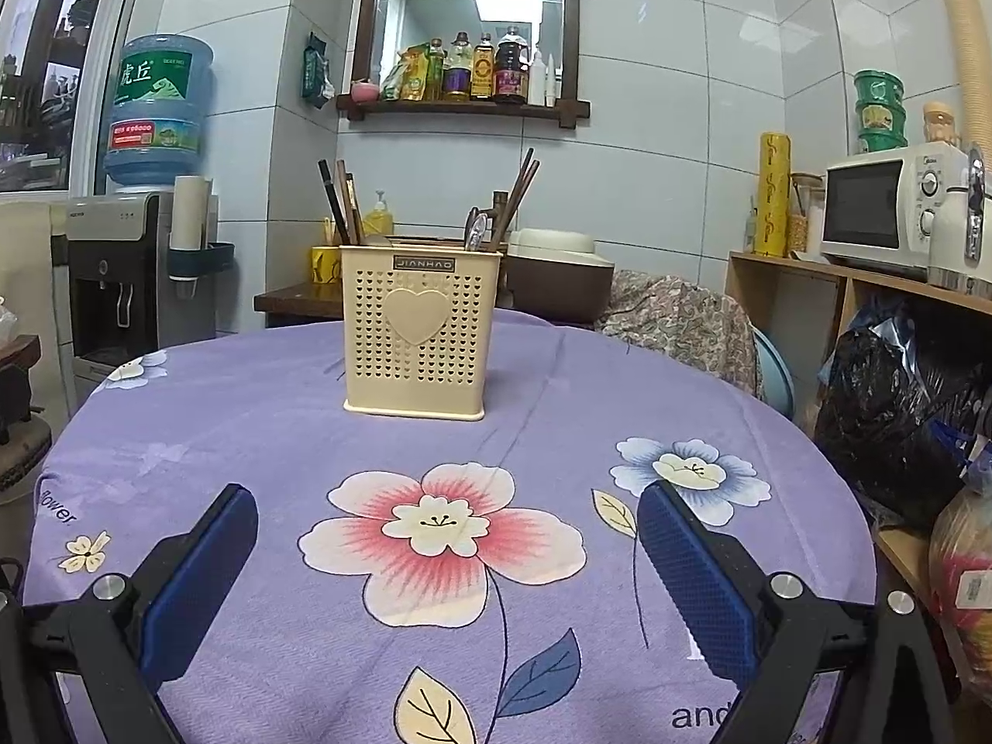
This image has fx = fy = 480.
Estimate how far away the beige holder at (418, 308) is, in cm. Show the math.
Physical span ≈ 12.9 cm
Opposite edges: (345, 326), (489, 336)
Apparent span = √((489 − 345)² + (336 − 326)²) = 144 px
Distance from the camera = focal length × physical span / apparent span = 480 × 12.9 / 144 = 43.0 cm
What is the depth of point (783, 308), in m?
1.22
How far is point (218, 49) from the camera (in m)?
1.02
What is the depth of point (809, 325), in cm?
106.1
